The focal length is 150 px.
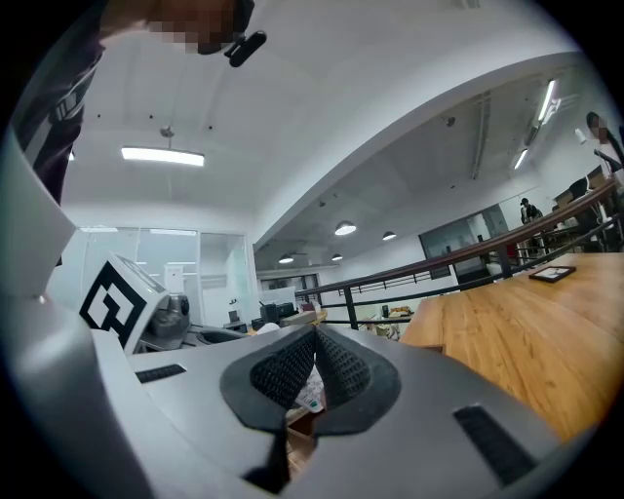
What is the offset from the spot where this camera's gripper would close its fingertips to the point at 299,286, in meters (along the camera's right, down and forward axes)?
(-0.801, 2.155, 8.241)

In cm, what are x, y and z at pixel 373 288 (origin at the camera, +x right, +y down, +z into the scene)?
(361.4, 246.8, 832.6)

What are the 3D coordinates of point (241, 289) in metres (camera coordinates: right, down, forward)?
(-1.821, 1.057, 3.414)

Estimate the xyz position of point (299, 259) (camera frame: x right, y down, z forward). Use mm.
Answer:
(-689, 581, 7220)

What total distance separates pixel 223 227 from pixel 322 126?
307.0cm

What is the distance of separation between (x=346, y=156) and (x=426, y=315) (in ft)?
5.777

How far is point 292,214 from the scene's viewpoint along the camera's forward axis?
105.46 inches

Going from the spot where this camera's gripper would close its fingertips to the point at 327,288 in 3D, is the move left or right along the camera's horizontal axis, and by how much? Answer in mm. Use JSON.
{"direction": "right", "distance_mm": 176}

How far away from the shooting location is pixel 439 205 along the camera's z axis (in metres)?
5.211

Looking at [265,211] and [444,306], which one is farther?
[265,211]

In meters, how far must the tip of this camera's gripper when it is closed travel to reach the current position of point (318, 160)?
2.296

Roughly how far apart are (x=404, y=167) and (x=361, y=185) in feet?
4.907

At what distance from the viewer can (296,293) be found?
2005 millimetres

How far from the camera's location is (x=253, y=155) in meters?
3.019

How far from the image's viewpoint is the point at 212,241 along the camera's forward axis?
10.307ft

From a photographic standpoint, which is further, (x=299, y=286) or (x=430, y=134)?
(x=299, y=286)

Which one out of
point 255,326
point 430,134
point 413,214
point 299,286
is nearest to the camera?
point 255,326

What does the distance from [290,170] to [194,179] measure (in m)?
2.695

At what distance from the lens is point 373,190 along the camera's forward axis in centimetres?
484.2

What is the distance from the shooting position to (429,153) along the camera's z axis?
323.3cm

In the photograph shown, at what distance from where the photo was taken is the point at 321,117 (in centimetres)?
196.5

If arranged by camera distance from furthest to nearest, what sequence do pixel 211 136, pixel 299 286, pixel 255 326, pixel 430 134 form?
1. pixel 299 286
2. pixel 430 134
3. pixel 211 136
4. pixel 255 326

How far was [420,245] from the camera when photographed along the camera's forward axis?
6323mm

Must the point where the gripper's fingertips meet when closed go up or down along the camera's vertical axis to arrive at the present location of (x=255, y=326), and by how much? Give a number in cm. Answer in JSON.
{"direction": "down", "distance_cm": 64.0}

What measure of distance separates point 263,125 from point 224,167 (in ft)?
4.759

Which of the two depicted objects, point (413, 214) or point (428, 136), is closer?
point (428, 136)

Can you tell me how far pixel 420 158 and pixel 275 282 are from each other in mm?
8184
